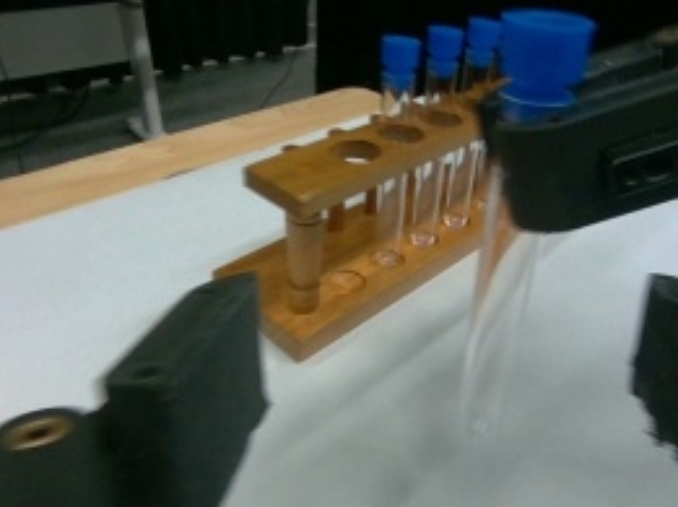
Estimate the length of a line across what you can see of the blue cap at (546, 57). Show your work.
Actual size ≈ 1.5 cm
Endpoints: (502, 57), (585, 57)
Size in pixels = 585 − 502 = 83 px
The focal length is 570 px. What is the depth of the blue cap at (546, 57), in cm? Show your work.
Distance from the camera = focal length × actual size / size in pixels = 570 × 1.5 / 83 = 10.3 cm
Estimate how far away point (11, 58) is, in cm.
140.9
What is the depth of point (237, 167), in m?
0.398
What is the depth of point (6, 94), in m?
1.813
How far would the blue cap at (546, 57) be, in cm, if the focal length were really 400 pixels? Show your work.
Distance from the camera = focal length × actual size / size in pixels = 400 × 1.5 / 83 = 7.2 cm
